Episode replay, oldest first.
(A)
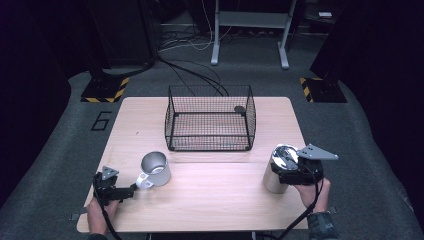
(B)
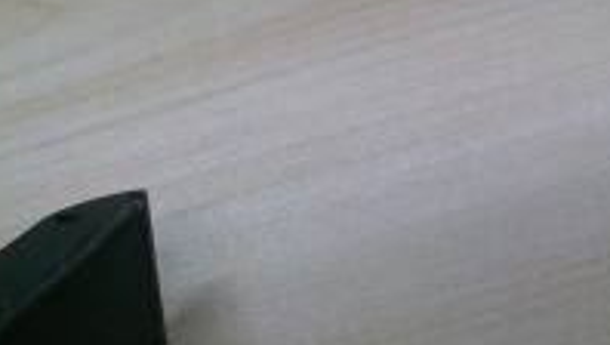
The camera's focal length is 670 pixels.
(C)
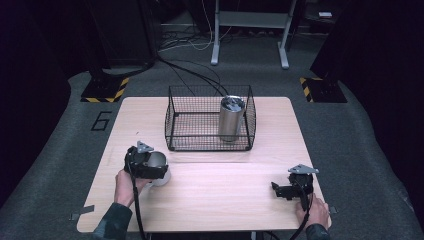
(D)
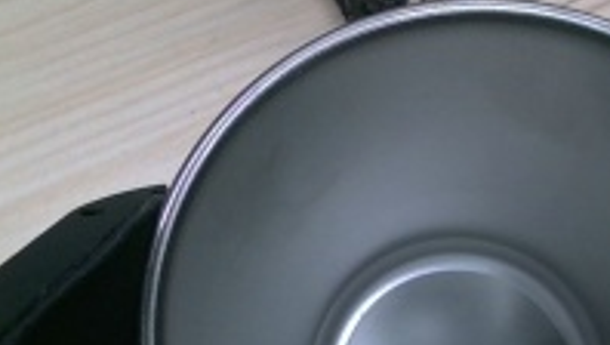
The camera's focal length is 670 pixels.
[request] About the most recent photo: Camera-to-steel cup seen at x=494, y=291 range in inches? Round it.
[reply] 4 inches
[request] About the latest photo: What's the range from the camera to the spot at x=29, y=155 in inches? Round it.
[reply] 9 inches
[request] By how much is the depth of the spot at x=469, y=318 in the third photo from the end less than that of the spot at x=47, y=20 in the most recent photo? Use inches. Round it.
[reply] 6 inches
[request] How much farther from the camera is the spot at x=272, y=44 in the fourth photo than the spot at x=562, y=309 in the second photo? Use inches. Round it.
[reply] 5 inches
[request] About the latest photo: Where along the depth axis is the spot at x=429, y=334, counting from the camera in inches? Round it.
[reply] 4 inches
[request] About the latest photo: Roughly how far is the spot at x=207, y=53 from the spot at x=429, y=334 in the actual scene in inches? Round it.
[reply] 6 inches
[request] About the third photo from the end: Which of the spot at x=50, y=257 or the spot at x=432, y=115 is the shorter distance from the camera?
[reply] The spot at x=50, y=257
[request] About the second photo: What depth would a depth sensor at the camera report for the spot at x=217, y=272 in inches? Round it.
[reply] 4 inches
